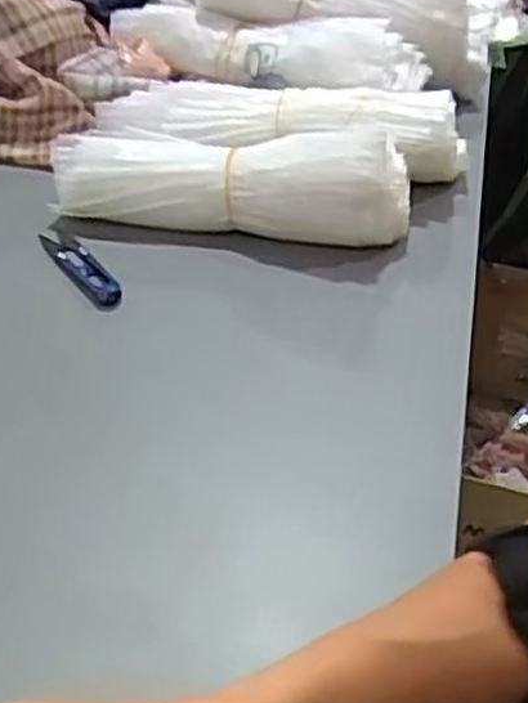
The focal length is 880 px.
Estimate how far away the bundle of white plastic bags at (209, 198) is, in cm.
64.2
